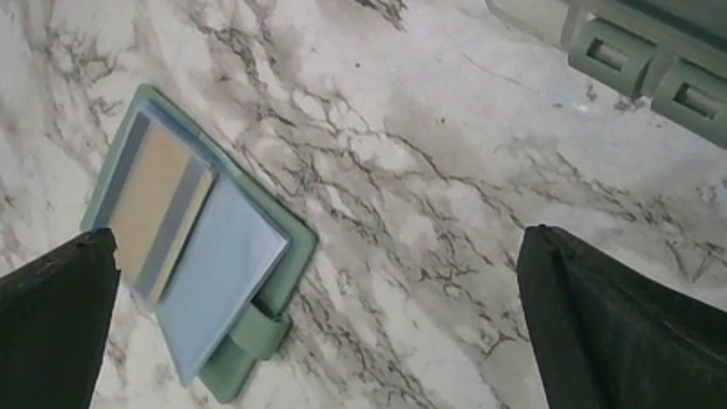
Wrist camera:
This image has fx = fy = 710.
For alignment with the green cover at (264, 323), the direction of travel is left.
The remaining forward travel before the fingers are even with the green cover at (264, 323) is 0.07 meters.
